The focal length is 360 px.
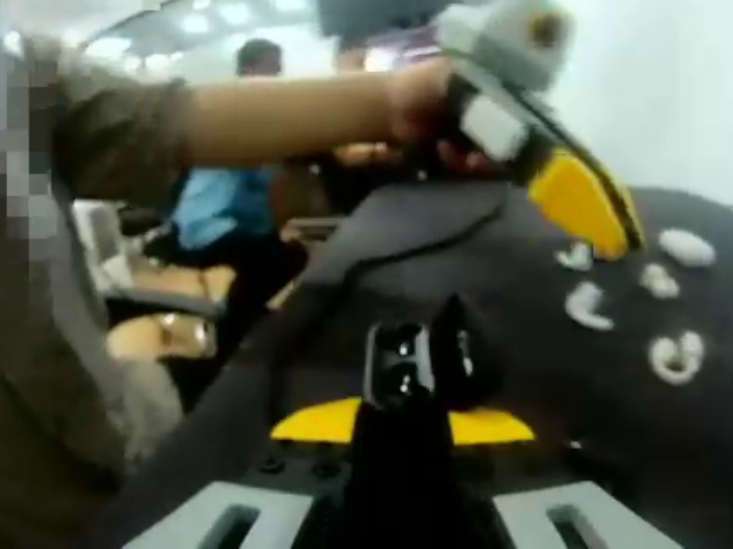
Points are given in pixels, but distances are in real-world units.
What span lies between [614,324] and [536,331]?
1.98 inches

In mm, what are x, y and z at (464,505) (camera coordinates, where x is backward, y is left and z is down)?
(-60, -18, 47)

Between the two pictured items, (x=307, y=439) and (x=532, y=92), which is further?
(x=532, y=92)

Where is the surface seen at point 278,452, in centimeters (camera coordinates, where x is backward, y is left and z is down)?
(-7.8, 2.2, 4.3)

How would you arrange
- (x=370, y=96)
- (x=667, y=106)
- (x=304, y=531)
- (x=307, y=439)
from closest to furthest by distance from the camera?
(x=304, y=531), (x=307, y=439), (x=370, y=96), (x=667, y=106)

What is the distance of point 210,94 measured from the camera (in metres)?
0.252

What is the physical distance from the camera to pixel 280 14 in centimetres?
234.3

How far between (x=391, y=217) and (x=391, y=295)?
21.1 cm

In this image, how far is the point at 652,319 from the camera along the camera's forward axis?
0.167 metres

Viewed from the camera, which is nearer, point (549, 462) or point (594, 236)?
point (549, 462)

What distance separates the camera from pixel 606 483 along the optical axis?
0.281ft

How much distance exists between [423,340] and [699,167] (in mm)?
832

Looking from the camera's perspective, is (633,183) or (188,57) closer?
(633,183)

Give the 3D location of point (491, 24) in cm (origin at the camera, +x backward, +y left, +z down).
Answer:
(-14.9, -6.4, -13.1)

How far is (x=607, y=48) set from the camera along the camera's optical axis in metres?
0.797

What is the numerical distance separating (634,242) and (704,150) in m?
0.717

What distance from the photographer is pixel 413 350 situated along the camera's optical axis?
0.388 feet

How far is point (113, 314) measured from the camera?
52.5 centimetres

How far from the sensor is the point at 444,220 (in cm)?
40.3

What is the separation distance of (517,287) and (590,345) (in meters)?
0.078

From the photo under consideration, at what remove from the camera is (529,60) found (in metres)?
0.165

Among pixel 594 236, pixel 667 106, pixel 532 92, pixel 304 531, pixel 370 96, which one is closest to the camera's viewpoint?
pixel 304 531

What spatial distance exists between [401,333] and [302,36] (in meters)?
3.041
